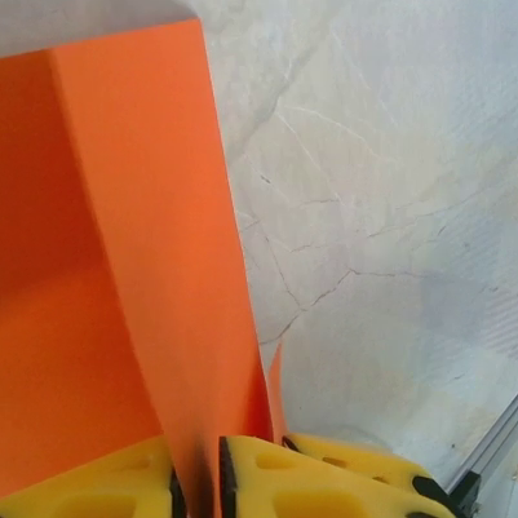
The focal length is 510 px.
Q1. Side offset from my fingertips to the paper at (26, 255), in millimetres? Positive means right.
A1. -37

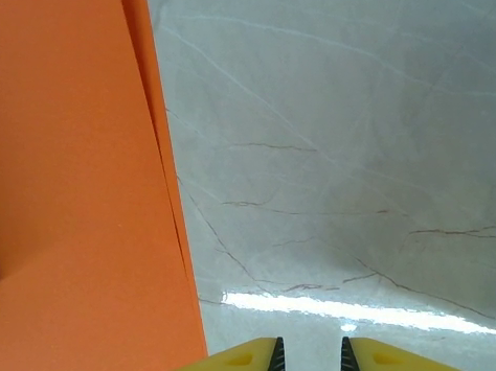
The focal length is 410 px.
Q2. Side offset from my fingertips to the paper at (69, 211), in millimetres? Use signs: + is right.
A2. -81

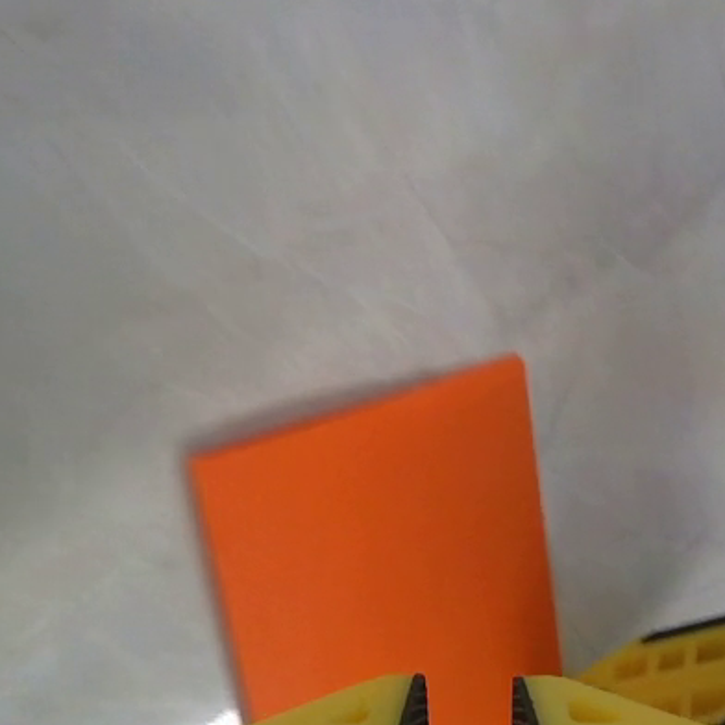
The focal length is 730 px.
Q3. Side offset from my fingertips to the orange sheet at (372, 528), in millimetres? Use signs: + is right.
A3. -21

